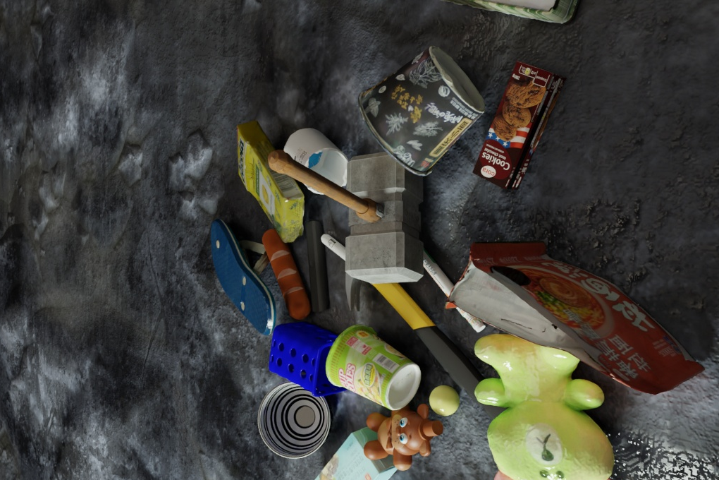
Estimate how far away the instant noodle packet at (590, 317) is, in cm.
66.6
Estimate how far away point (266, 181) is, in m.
1.044
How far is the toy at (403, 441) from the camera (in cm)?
89.3
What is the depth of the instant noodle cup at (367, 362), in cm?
91.0
